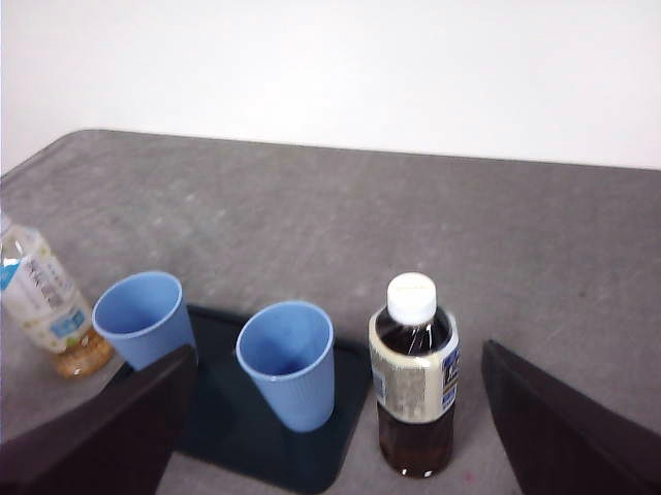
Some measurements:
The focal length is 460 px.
(1) Tell me the distance from the viewpoint to the surface at [158, 410]. [cm]
Solution: 10.1cm.
(2) Tell me the distance from the viewpoint to the dark tea bottle located at [415, 376]. [cm]
Solution: 30.1cm.
(3) Tell me the distance from the viewpoint to the surface at [511, 304]. [cm]
Solution: 53.3cm.
